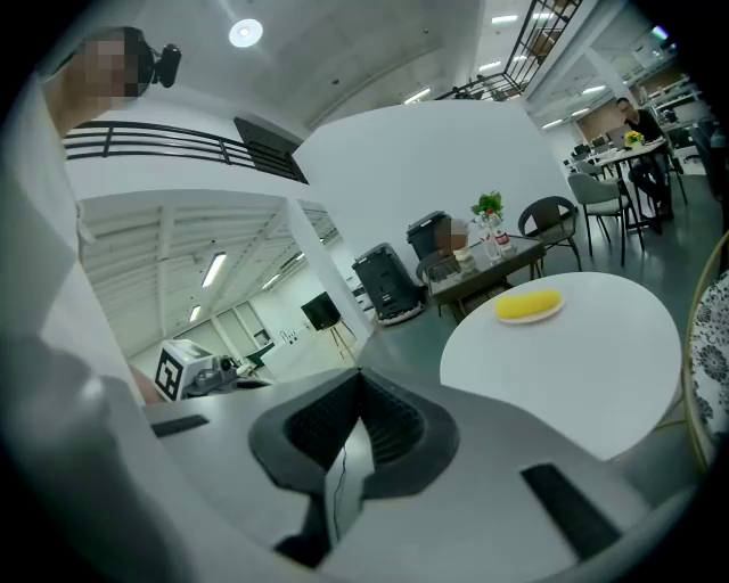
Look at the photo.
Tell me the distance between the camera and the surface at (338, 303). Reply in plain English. Around 7.9 feet.
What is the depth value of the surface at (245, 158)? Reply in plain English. The surface at (245, 158) sits about 6.2 feet away.
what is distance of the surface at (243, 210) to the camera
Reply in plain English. The camera is 6.8 feet from the surface at (243, 210).
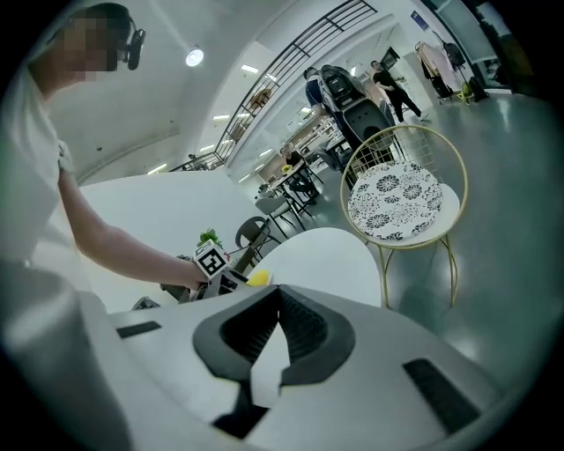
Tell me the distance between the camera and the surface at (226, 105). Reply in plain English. Around 12.3 feet.
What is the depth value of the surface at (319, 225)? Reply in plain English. The surface at (319, 225) sits about 6.1 feet away.
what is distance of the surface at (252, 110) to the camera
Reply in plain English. The camera is 12.9 feet from the surface at (252, 110).
